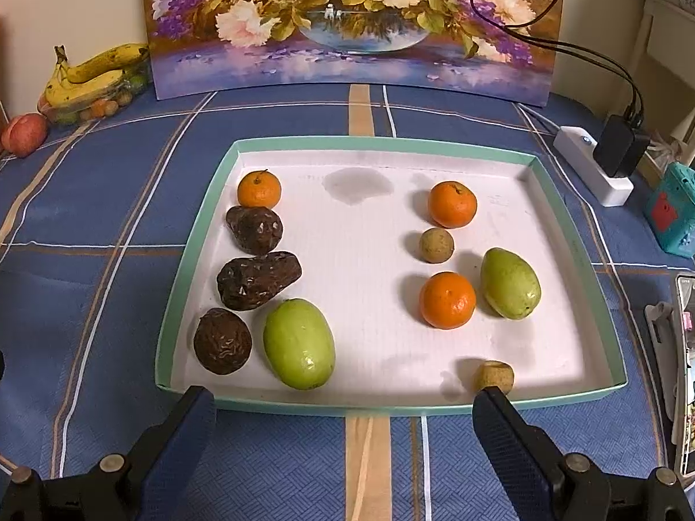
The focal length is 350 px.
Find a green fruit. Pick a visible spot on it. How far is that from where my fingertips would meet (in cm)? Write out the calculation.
Where the fingertips would meet: at (344, 390), depth ≈ 12.9 cm
Green fruit: at (296, 333), depth ≈ 18.1 cm
Ahead = object depth − fingertip depth = 18.1 − 12.9 = 5.2 cm
Right of the fingertips ≈ -2.4 cm
Down from the fingertips ≈ -1.6 cm
Distance = √(ahead² + right² + down²) = √(5.2² + (-2.4)² + (-1.6)²) = 5.9 cm
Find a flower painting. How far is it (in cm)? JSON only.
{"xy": [229, 24], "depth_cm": 35.0}
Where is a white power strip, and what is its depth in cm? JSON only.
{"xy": [574, 144], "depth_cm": 32.1}
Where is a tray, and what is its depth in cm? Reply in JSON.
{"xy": [350, 209], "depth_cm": 27.8}
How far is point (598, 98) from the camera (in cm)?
44.5
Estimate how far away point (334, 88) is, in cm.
40.6
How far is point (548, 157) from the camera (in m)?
0.340
